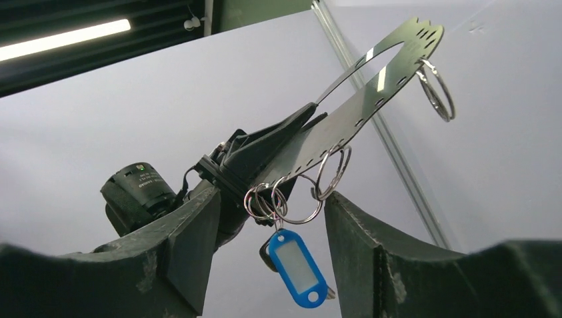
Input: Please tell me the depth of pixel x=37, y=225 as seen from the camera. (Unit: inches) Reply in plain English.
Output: Looks like 25.0 inches.
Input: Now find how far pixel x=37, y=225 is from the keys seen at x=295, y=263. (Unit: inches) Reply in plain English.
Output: Best guess: 29.1 inches.
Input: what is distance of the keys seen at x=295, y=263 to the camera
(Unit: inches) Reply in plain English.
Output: About 6.3 inches from the camera.
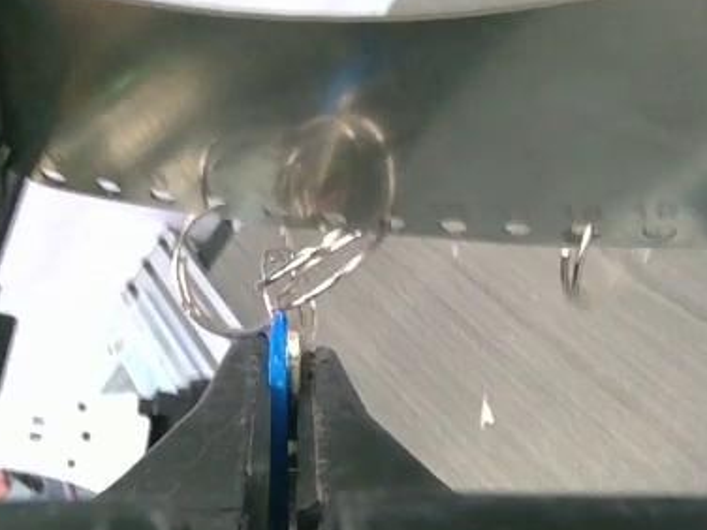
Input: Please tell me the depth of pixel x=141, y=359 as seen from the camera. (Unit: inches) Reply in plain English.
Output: Looks like 30.9 inches.
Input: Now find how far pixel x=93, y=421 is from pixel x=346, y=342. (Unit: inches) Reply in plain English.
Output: Best guess: 8.3 inches.
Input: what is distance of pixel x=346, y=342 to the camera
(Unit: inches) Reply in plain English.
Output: About 24.8 inches from the camera.
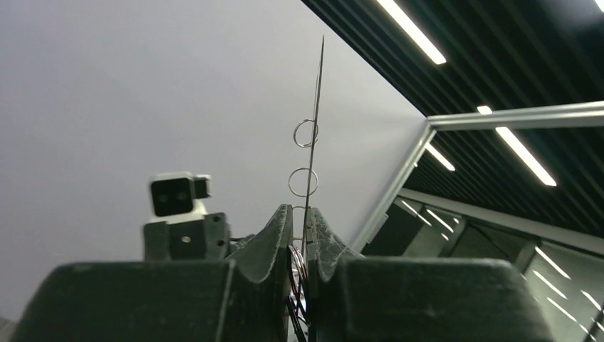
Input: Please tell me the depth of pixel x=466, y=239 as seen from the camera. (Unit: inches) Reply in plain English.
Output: Looks like 160.6 inches.
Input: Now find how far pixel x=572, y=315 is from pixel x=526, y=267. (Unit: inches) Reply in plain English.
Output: Best guess: 22.5 inches.
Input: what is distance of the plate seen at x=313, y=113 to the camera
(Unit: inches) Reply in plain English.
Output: About 31.3 inches from the camera.
